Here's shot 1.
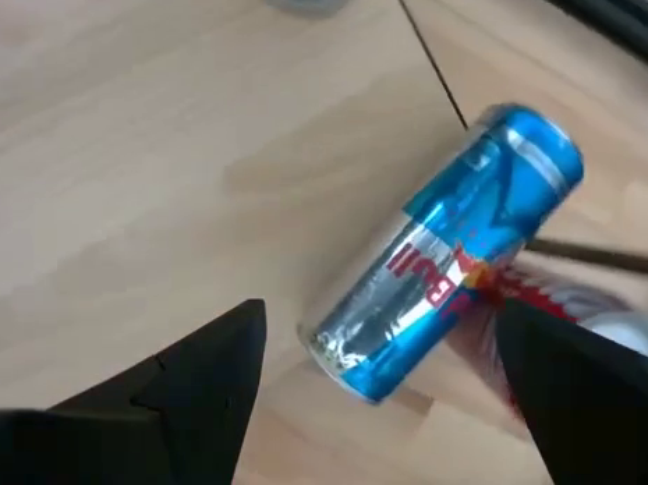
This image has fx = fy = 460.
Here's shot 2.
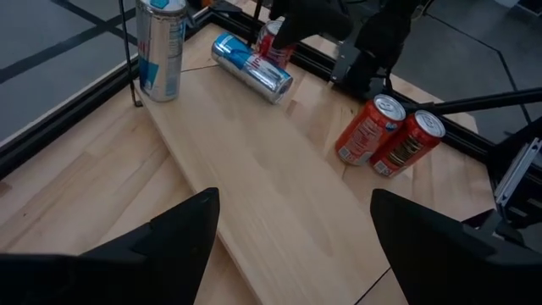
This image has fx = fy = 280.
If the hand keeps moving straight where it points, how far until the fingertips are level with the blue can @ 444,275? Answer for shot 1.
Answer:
7.1 cm
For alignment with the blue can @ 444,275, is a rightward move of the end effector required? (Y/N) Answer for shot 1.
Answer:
Y
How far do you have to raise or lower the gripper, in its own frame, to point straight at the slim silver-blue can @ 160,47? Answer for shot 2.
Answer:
6.5 cm up
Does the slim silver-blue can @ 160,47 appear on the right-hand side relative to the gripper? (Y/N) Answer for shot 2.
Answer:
N
